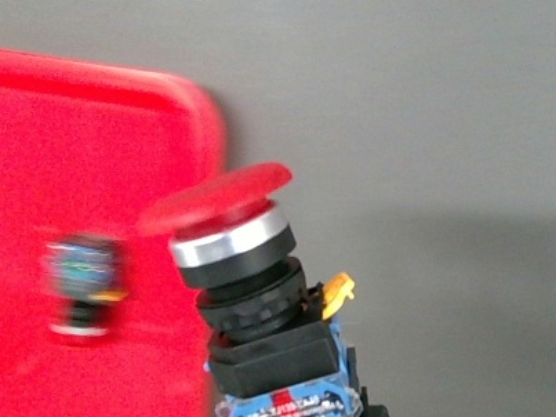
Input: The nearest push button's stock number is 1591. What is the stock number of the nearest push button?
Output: 1591
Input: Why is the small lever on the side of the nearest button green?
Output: The small lever isn't green; it's yellow.
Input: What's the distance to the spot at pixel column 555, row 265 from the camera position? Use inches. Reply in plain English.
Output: 12.8 inches from the camera.
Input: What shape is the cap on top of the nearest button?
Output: A wide, round disc
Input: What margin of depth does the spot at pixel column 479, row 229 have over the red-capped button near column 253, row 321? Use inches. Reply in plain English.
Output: Depth difference is 8.0 inches.
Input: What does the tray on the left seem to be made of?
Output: It seems to be made of plastic.
